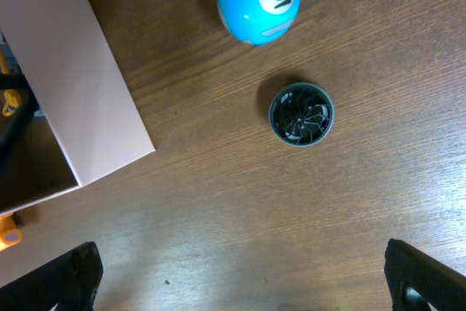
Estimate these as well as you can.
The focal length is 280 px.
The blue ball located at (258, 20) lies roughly 160 mm from the fingertips.
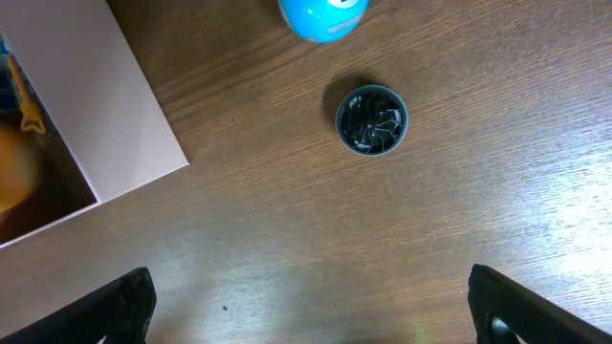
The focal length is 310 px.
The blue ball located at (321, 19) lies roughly 163 mm from the fingertips.
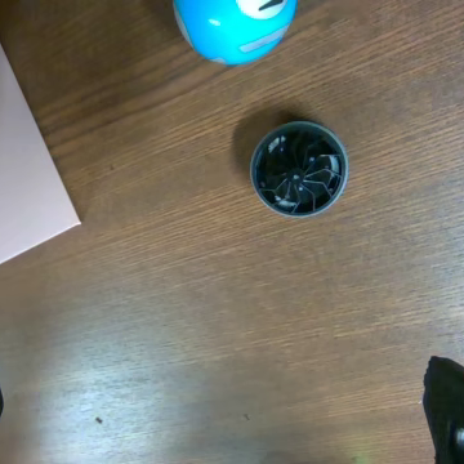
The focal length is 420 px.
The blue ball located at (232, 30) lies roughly 161 mm from the fingertips.
